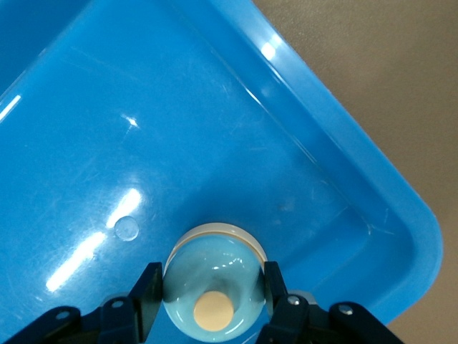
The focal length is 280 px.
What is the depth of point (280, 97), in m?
0.145
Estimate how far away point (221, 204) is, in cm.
17.1
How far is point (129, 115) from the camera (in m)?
0.165
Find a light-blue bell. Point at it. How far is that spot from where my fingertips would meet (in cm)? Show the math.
Where the fingertips would meet: at (212, 274), depth: about 16.4 cm
Light-blue bell: at (212, 276), depth: about 13.3 cm
Ahead = object depth - fingertip depth = 13.3 - 16.4 = -3.1 cm
Right of the fingertips: about 0.2 cm
Down from the fingertips: about -1.0 cm
Total distance = sqrt(ahead^2 + right^2 + down^2) = sqrt((-3.1)^2 + 0.2^2 + (-1.0)^2) = 3.3 cm
